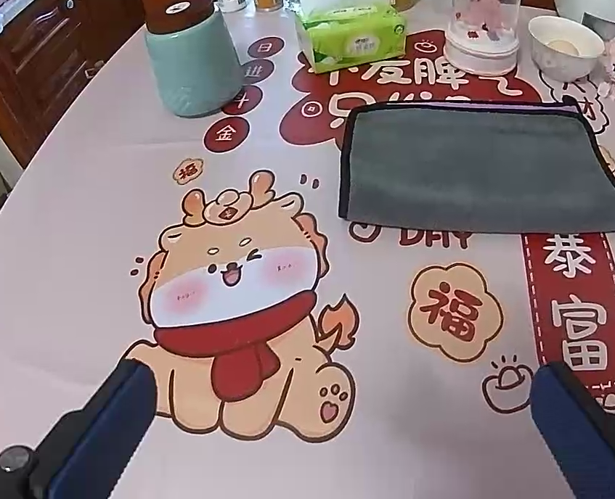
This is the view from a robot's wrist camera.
**How much distance separates the camera from the surface at (230, 304), in mm?**
391 millimeters

**At what distance from the camera does the surface at (280, 187) appear, in mm?**
463 millimeters

**What's the range from the camera to the surface at (562, 436), in mm?**
87 millimeters

**Say the depth of the surface at (432, 32). Answer in mm.**
615 millimeters

